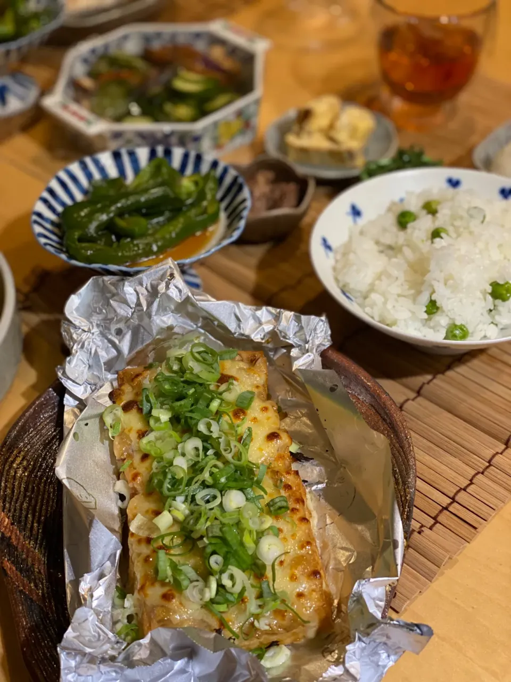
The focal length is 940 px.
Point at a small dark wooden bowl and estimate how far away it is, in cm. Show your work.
Location: (276, 216)
Opposite edges: (268, 241), (285, 162)
Size in pixels = sqrt((285 - 268)^2 + (241 - 162)^2) = 81 px
Actual size ≈ 5.0 cm
Distance = focal length * actual size / size in pixels = 940 * 5.0 / 81 = 58.0 cm
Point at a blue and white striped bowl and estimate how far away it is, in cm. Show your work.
Location: (128, 169)
Opposite edges: (35, 204), (248, 189)
Size in pixels = sqrt((248 - 35)^2 + (204 - 189)^2) = 214 px
Actual size ≈ 12.8 cm
Distance = focal length * actual size / size in pixels = 940 * 12.8 / 214 = 56.2 cm
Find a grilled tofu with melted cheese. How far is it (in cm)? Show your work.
Location: (277, 484)
Opposite edges: (154, 370), (266, 643)
Size in pixels = sqrt((266 - 154)^2 + (643 - 370)^2) = 295 px
Actual size ≈ 13.2 cm
Distance = focal length * actual size / size in pixels = 940 * 13.2 / 295 = 42.1 cm
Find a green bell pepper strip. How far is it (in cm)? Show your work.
Location: (155, 238)
Opposite edges: (76, 259), (219, 206)
Size in pixels = sqrt((219 - 76)^2 + (259 - 206)^2) = 153 px
Actual size ≈ 8.7 cm
Distance = focal length * actual size / size in pixels = 940 * 8.7 / 153 = 53.5 cm
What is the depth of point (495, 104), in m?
0.706
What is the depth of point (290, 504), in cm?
42.7
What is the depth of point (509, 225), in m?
0.520
